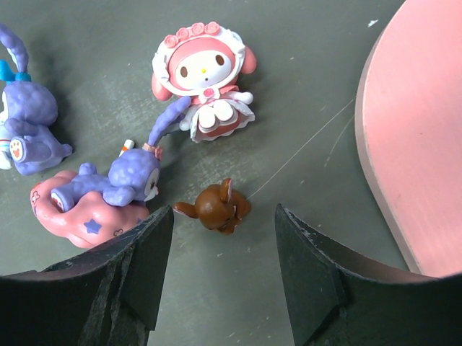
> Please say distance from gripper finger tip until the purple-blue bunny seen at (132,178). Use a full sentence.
Measured from the fingertips, the purple-blue bunny seen at (132,178) is 5.0 centimeters away.
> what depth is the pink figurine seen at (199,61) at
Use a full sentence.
The estimated depth of the pink figurine seen at (199,61) from the camera is 14.5 centimeters.
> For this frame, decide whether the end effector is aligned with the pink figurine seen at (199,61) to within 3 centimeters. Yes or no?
no
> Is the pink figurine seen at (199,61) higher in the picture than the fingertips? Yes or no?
Yes.
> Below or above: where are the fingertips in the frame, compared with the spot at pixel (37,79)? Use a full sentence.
The fingertips appear below the spot at pixel (37,79) in the frame.
